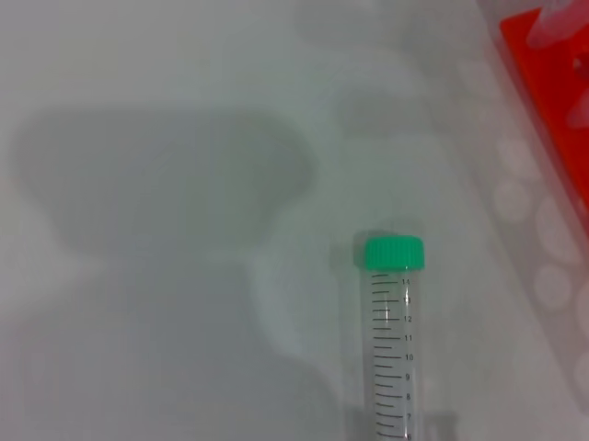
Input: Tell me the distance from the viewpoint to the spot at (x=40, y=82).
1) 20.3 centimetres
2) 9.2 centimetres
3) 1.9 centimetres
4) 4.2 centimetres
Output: 1
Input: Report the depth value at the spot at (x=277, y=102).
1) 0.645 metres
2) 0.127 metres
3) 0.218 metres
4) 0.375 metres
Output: 3
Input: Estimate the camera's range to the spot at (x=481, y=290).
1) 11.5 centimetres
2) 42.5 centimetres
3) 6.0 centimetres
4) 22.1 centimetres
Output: 4
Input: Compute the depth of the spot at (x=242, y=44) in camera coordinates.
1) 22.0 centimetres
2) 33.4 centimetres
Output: 1
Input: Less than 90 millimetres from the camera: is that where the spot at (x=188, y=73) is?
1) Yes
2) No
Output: 2
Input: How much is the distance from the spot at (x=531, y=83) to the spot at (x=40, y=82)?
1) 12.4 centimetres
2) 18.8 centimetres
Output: 2
